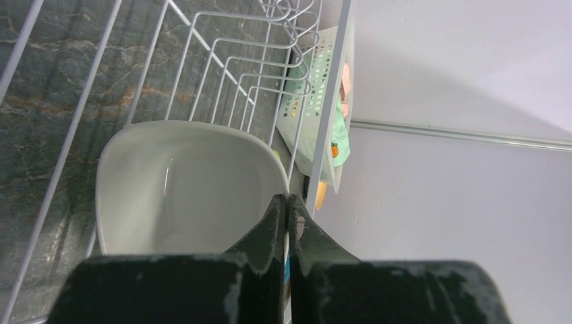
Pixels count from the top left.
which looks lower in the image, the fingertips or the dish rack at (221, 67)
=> The fingertips
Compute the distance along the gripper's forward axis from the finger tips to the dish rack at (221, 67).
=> 19.6 cm
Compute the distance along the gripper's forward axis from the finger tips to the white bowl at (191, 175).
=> 2.6 cm
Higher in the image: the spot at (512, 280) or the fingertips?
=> The fingertips
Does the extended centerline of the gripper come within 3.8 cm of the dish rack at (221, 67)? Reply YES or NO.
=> NO
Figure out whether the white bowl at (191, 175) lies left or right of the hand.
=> Left
